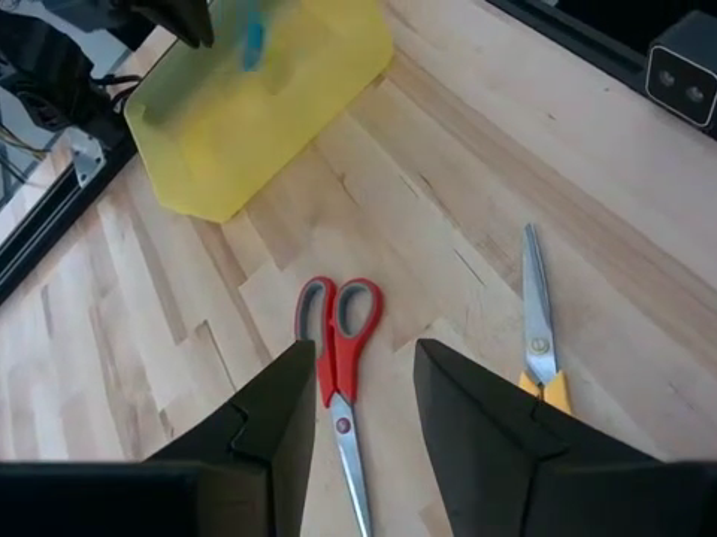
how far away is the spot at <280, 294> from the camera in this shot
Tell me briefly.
41 centimetres.
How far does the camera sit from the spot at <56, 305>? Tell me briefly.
Estimated at 57 centimetres.
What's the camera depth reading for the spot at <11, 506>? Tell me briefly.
Somewhere near 3 centimetres.
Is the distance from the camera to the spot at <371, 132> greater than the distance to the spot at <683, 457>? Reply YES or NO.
YES
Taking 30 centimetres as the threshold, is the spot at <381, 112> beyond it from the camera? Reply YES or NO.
YES
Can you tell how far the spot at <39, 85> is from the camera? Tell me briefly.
Maybe 47 centimetres.
